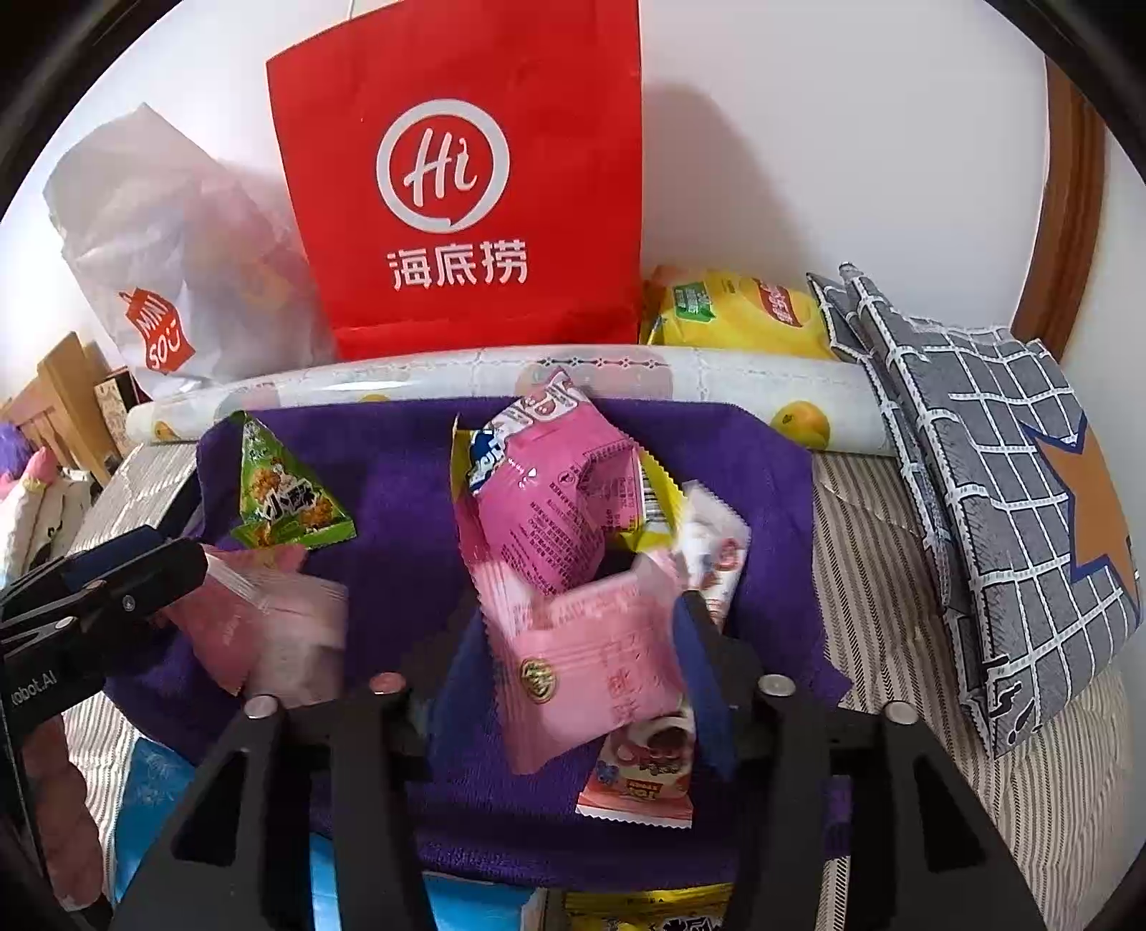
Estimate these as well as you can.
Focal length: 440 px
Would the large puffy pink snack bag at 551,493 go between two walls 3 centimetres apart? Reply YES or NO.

NO

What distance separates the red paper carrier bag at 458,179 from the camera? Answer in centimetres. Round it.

~19 centimetres

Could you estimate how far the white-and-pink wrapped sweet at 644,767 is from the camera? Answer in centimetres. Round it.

~12 centimetres

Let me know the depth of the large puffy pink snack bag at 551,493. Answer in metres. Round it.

~0.15 metres

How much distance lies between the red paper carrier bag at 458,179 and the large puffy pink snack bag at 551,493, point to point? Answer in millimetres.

~188 millimetres

